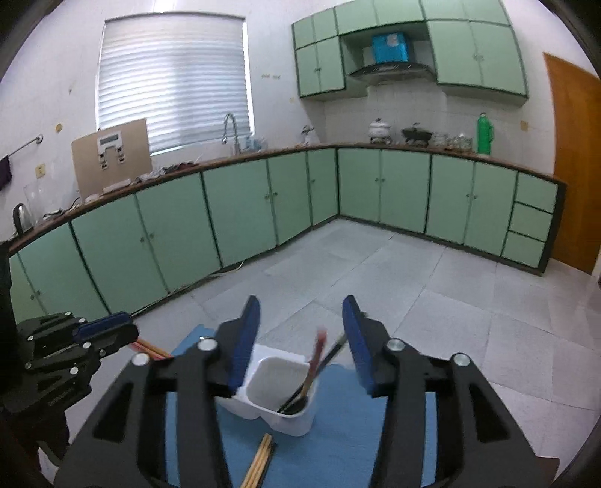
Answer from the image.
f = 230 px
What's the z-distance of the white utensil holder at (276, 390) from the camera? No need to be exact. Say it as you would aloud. twenty-four centimetres
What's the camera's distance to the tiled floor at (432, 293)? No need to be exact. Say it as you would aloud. one hundred twenty centimetres
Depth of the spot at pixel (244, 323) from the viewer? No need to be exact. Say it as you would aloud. ten centimetres
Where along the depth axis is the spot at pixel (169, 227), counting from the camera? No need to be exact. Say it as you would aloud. one hundred twenty-one centimetres
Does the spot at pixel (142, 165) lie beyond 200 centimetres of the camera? no
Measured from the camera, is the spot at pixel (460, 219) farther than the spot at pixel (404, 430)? yes
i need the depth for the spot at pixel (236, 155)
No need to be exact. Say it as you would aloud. one hundred fifty-six centimetres
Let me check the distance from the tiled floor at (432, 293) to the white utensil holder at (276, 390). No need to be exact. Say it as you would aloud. one hundred twenty-six centimetres
